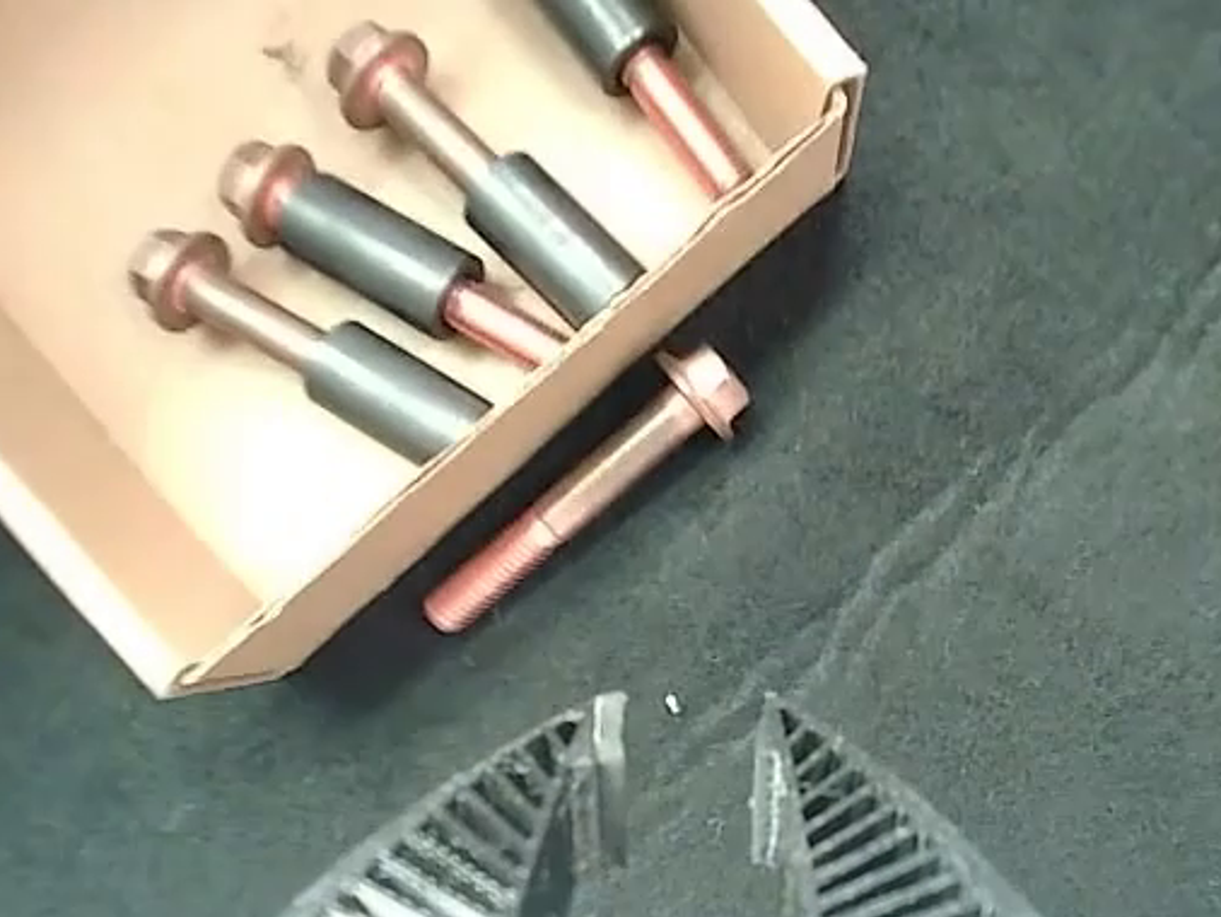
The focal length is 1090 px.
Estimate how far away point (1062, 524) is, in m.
0.184
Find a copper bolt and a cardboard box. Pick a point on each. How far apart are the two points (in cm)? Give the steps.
Copper bolt: at (587, 491), depth ≈ 18.7 cm
Cardboard box: at (83, 440), depth ≈ 18.9 cm
Gap across the image ≈ 8.7 cm
Depth gap = 18.9 - 18.7 = 0.2 cm
Total distance = sqrt(gap across the image^2 + depth gap^2) = sqrt(8.7^2 + 0.2^2) = 8.7 cm
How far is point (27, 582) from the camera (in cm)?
20.6
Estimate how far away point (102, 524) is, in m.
0.178
